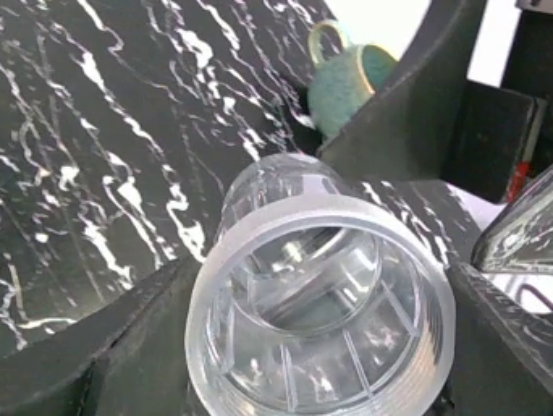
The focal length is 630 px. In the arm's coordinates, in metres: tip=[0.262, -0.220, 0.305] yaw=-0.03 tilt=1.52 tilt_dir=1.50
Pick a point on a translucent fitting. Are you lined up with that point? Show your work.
Translucent fitting: pixel (319, 334)
Where the gripper would land if lowered vertically: (290, 292)
Gap right in the picture ≈ 0.012 m
Gap up in the picture ≈ -0.007 m
Picture right, in the arm's axes = (cos(yaw), sin(yaw)) = (cos(-0.03), sin(-0.03)) = (1.000, -0.030)
Picture up, in the arm's axes = (-sin(yaw), cos(yaw)) = (0.030, 1.000)
Move = gap right * picture right + gap up * picture up = 0.012 * (1.000, -0.030) + (-0.007) * (0.030, 1.000) = (0.012, -0.007) m
Goal = tip + move = (0.262, -0.220) + (0.012, -0.007) = (0.274, -0.227) m
Length of the move = sqrt(0.012^2 + (-0.007)^2) = 0.014 m
Lined up (within 0.02 m)? 0.014 < 0.02, so yes
